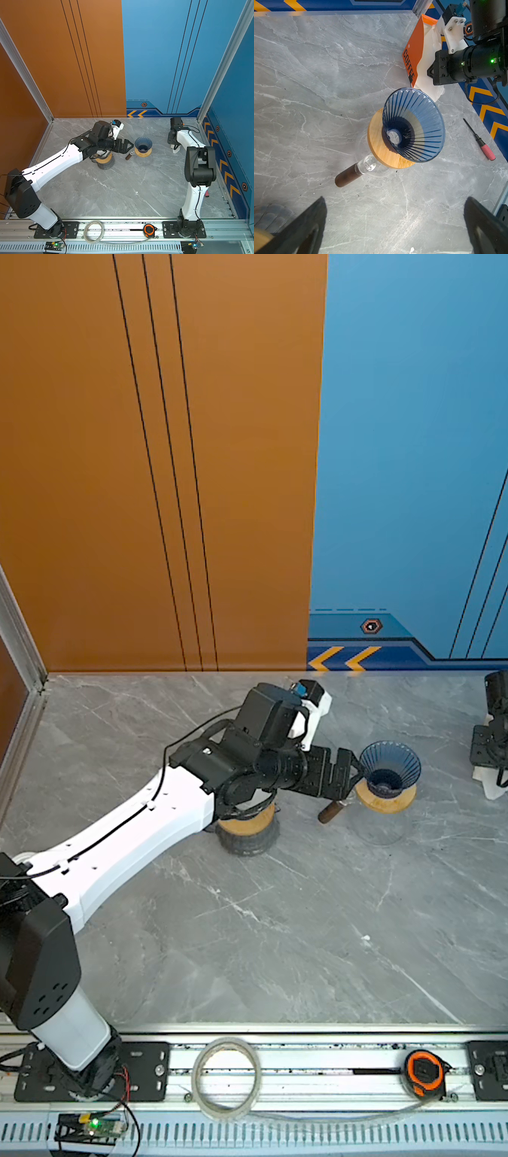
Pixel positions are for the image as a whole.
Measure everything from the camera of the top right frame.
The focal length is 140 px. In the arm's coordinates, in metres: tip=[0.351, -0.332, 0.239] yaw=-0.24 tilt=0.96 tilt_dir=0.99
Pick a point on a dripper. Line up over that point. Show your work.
Dripper: at (414, 123)
Spot straight below the gripper: (346, 197)
Gap right in the picture ≈ 0.074 m
Gap up in the picture ≈ 0.104 m
Picture right, in the arm's axes = (cos(yaw), sin(yaw)) = (cos(-0.24), sin(-0.24)) = (0.971, -0.238)
Picture up, in the arm's axes = (-sin(yaw), cos(yaw)) = (0.238, 0.971)
Move = gap right · picture right + gap up · picture up = 0.074 · (0.971, -0.238) + 0.104 · (0.238, 0.971) = (0.097, 0.083) m
Goal = tip + move = (0.351, -0.332) + (0.097, 0.083) = (0.448, -0.249) m
Length of the move = √(0.097² + 0.083²) = 0.128 m
Lined up already (within 0.02 m)? 0.128 ≥ 0.02, so no
